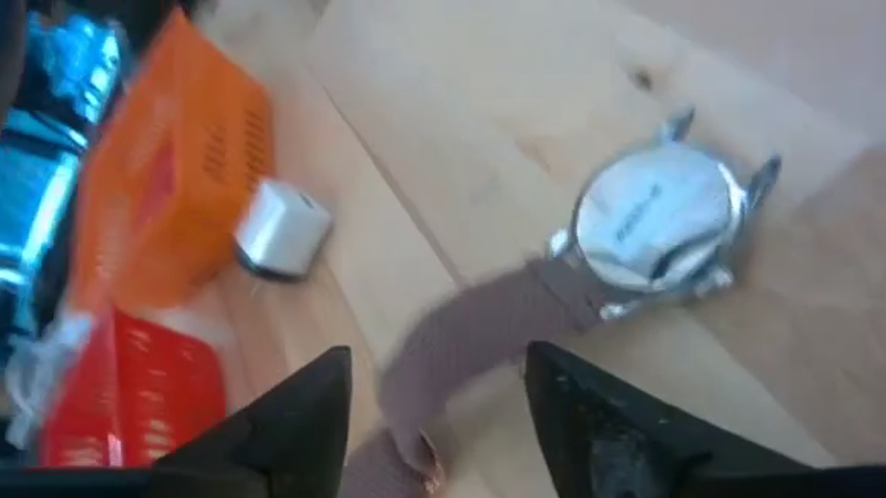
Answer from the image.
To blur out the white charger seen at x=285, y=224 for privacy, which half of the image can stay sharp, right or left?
Right
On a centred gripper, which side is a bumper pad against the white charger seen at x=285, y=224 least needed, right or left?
Right
